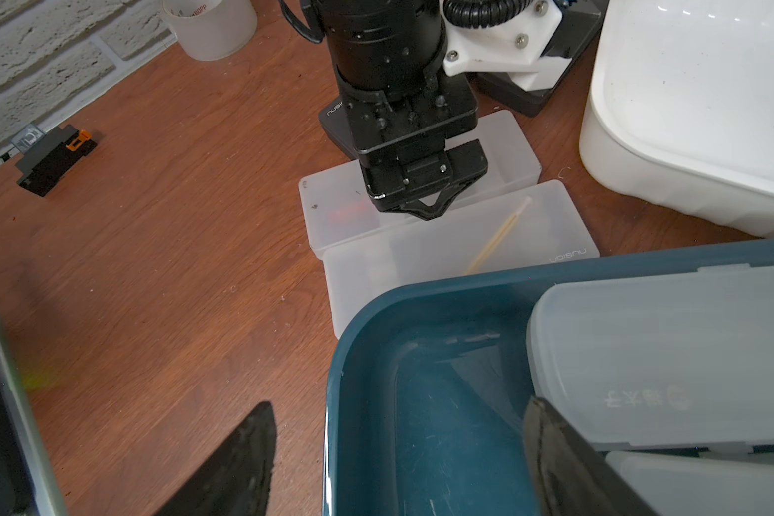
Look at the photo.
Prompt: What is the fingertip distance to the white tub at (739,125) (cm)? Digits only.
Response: 36.5

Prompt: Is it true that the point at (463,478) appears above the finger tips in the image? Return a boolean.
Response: false

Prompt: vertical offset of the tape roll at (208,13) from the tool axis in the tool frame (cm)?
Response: 12.2 up

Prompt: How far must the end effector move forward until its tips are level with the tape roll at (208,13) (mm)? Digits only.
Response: 366

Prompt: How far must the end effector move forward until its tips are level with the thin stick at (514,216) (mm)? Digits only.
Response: 177

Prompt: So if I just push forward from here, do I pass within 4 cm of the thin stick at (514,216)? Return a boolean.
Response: false

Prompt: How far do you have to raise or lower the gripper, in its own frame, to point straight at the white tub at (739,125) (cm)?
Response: 3.5 up

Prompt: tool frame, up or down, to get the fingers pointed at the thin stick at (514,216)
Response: down

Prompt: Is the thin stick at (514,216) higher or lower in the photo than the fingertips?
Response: higher

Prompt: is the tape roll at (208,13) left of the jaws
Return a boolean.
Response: true

